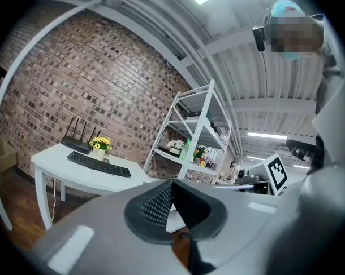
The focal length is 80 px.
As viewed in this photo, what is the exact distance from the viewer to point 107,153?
0.793 meters

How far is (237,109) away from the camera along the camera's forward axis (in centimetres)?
184.7

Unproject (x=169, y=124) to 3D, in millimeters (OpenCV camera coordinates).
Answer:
(-37, -188, 1240)

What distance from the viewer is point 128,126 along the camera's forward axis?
92.7 cm

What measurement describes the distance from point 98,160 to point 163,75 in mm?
1352

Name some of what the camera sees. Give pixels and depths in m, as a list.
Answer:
- keyboard (98, 163): 0.466 m

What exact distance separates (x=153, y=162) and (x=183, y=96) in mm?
1126

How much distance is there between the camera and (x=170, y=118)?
4.274 feet

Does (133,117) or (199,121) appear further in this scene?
(133,117)

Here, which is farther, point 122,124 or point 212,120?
point 212,120

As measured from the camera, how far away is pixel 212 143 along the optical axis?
3.848 ft

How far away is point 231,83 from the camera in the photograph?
1561 mm

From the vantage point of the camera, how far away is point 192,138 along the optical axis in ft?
4.969

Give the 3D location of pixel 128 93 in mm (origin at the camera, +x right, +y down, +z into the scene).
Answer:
(-514, -523, 870)

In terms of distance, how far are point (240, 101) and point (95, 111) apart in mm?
2879

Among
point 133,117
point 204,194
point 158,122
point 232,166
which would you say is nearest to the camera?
point 204,194

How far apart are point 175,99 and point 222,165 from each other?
354.7 cm

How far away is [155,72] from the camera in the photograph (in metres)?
1.036
